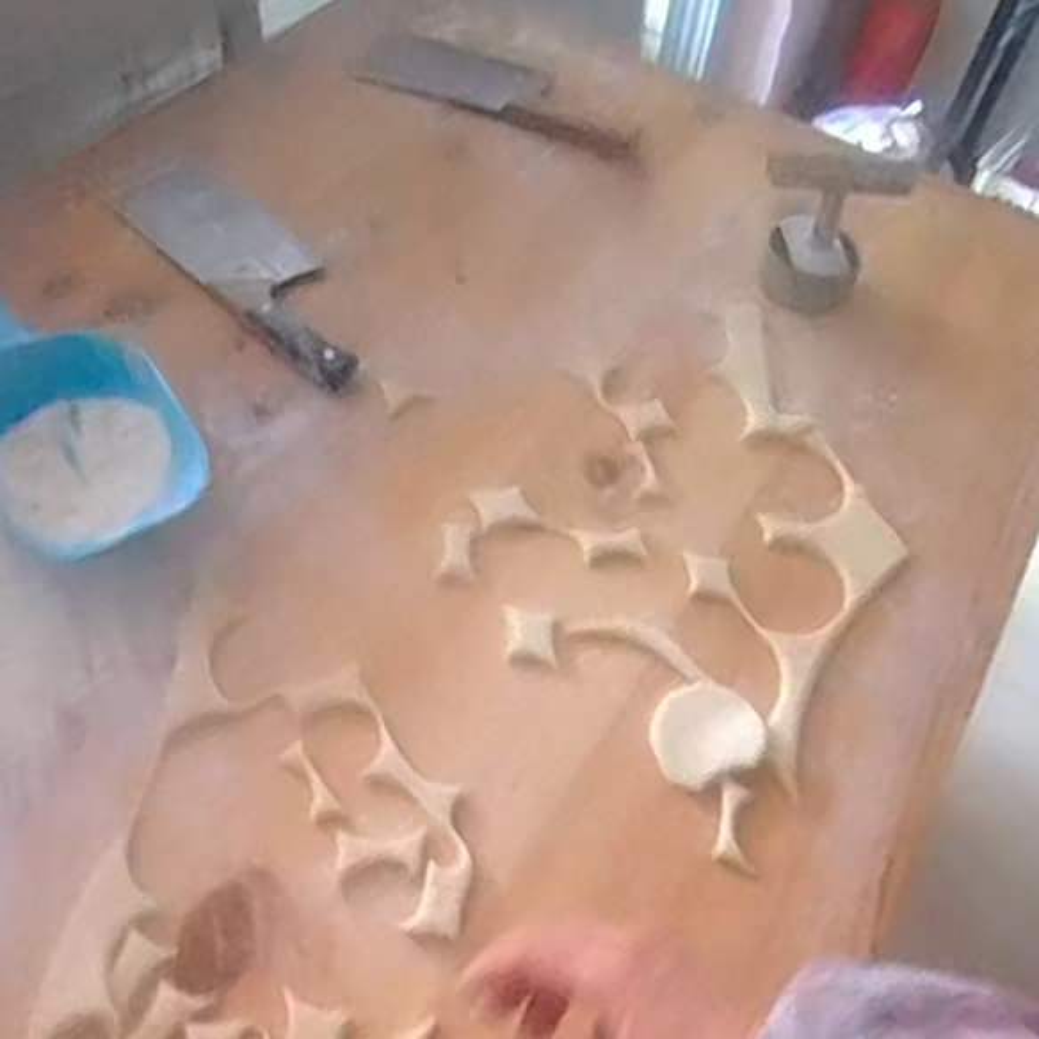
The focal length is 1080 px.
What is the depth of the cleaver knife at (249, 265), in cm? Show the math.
Opposite edges: (136, 179), (358, 371)
Real size parallel to the image plane ≈ 21.8 cm
Apparent size = √((358 - 136)² + (371 - 179)²) = 294 px
Depth = focal length · real size / apparent size = 1080 · 21.8 / 294 = 80.1 cm
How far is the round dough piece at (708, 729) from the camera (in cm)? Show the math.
Opposite edges: (648, 736), (767, 736)
Real size parallel to the image plane ≈ 6.6 cm
Apparent size = 767 - 648 = 119 px
Depth = focal length · real size / apparent size = 1080 · 6.6 / 119 = 59.9 cm
